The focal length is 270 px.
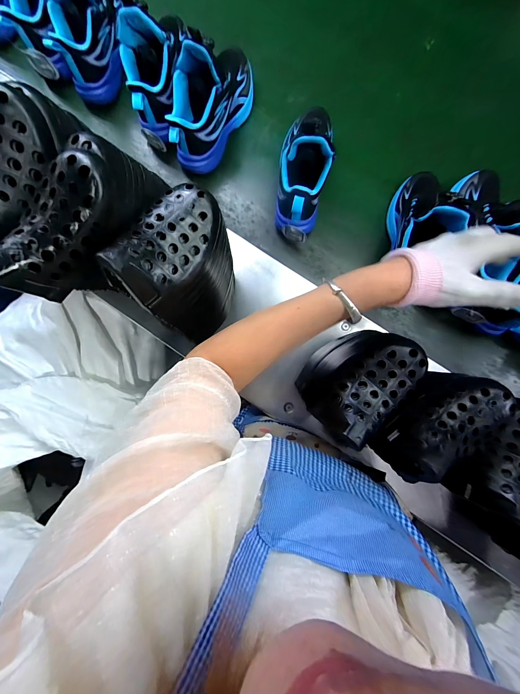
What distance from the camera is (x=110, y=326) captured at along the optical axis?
55.6 cm

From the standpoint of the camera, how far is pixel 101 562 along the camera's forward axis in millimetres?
120

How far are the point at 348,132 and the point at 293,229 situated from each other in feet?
0.84

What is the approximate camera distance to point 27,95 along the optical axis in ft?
0.91

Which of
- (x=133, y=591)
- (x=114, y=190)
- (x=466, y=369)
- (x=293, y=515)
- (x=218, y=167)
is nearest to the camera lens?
(x=133, y=591)

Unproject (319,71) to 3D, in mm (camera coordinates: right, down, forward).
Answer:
(116, -536, 526)

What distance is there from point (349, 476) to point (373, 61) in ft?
2.39

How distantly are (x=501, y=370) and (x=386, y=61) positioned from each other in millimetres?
613

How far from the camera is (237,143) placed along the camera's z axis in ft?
1.79

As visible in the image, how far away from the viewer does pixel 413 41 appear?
1.730ft

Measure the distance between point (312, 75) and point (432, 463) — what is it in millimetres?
699

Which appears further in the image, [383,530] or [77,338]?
[77,338]

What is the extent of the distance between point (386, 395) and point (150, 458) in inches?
9.93

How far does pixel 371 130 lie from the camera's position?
0.52 metres

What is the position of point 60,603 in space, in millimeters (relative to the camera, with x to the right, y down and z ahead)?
(-80, 102, 108)

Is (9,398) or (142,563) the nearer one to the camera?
(142,563)

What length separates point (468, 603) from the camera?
491mm

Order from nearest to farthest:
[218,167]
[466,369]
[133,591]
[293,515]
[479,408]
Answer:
[133,591] → [293,515] → [479,408] → [466,369] → [218,167]

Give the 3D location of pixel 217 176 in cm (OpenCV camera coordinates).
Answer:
(-8.6, -34.3, 54.4)

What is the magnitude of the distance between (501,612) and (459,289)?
0.62 m

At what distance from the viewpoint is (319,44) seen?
1.748ft

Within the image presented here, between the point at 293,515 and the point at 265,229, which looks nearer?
the point at 293,515

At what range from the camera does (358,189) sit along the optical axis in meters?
0.54
